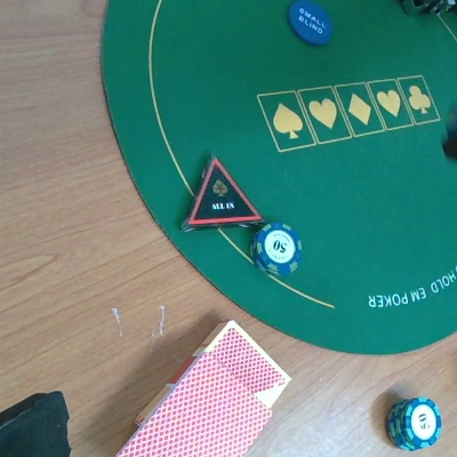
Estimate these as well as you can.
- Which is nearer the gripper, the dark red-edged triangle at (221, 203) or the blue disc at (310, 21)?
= dark red-edged triangle
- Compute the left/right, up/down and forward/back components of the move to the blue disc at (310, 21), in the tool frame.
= 3.5 cm right, 10.2 cm up, 42.6 cm forward
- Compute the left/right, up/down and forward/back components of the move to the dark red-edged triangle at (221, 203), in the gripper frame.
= 4.1 cm left, 3.4 cm down, 25.9 cm forward
